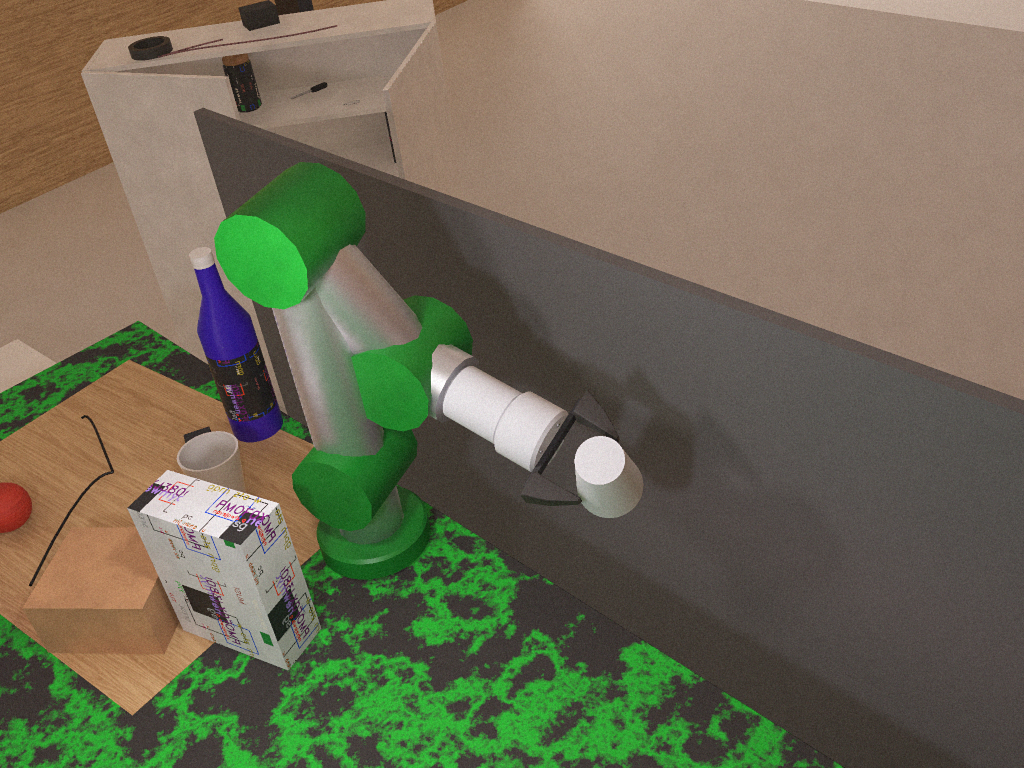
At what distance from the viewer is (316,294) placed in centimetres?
107.8

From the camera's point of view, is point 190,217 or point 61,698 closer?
point 61,698

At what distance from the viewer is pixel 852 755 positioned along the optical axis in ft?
4.57

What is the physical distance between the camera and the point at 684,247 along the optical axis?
3465 mm

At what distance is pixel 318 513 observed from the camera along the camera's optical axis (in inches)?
49.46

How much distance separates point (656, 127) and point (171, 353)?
9.625 ft

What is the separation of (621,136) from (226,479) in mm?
3168

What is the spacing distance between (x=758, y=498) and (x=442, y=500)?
29.92 inches

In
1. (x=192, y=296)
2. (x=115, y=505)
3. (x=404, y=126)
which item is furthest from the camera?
(x=192, y=296)

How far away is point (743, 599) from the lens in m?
1.39

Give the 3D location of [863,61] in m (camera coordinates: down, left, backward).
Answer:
(-1.418, -1.546, -4.567)

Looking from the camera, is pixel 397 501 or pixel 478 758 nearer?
pixel 478 758

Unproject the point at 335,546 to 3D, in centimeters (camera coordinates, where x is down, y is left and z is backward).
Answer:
(20.2, 22.0, -129.4)

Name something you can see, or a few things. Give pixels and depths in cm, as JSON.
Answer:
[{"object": "cup", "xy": [607, 478], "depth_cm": 105.2}]

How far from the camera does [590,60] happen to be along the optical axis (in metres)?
4.96

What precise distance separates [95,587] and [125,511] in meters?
0.24

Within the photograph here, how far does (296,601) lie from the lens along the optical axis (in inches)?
46.37

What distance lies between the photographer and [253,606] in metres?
1.14
